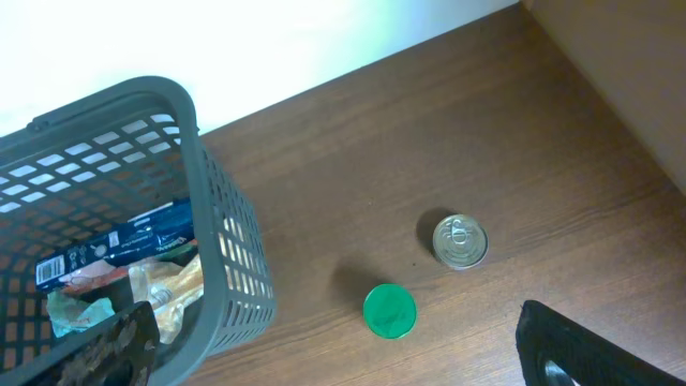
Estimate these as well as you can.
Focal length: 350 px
Tell me how far into the scene the point at column 516, row 183 sits, measured from the camera. [meters]

The z-distance from the camera to the point at column 516, row 183 is 0.539 meters.

How far off is the point at column 516, row 183 from the point at column 142, row 113? [meters]

The distance of the point at column 142, row 113 from the point at column 516, row 183 is about 0.525 meters.

How far away does the point at column 250, row 46 sit from the point where this was shot? [meters]

The point at column 250, row 46 appears at a camera distance of 0.540 meters.

Find the depth of the point at column 147, row 231. [meters]

The camera's distance to the point at column 147, row 231 comes out to 0.507 meters.

Tell me which of the point at column 562, row 368 and the point at column 142, row 113 sits nearer to the lens.

Weighing the point at column 562, row 368 against the point at column 142, row 113 for camera distance, the nearer is the point at column 562, row 368.

Which one is closer up, the point at column 473, row 262 or the point at column 382, row 91?

Out of the point at column 473, row 262 and the point at column 382, row 91, closest to the camera is the point at column 473, row 262.

What's the 3D distance the point at column 473, row 262 to the point at column 562, row 368? [meters]

Measured in 3D, the distance from the point at column 473, row 262 to the point at column 562, row 368 is 0.431 meters.

